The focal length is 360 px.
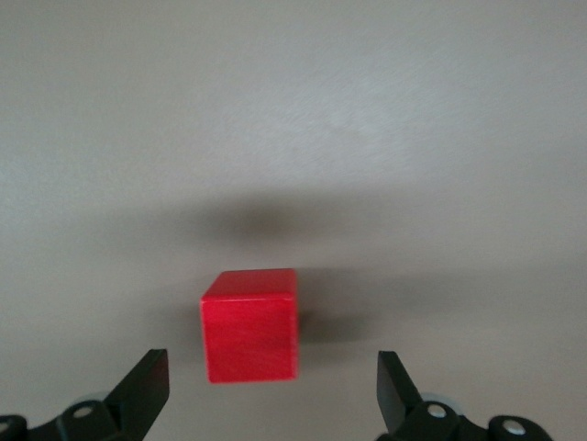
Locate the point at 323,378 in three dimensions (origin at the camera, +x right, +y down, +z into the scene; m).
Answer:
(0.019, 0.109, 0.253)

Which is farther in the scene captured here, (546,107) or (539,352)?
(539,352)

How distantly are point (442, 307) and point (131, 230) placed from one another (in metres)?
0.217

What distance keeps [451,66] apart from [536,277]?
149 mm

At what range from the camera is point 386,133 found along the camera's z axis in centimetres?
22.3

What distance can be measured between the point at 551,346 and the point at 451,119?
6.79 inches

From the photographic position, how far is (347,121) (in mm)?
222

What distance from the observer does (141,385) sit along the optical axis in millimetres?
123

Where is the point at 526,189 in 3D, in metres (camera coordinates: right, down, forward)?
(0.149, -0.022, 0.228)

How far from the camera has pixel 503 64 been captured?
215mm

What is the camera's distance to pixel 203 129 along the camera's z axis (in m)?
0.224

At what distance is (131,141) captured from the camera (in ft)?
0.741

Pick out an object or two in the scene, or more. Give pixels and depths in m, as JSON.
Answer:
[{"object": "red cube", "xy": [250, 324], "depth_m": 0.193}]

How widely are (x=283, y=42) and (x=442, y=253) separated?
16.8 cm

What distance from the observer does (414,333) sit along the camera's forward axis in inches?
9.68

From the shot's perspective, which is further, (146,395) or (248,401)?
(248,401)

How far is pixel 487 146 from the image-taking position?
224 mm

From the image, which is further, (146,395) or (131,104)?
(131,104)
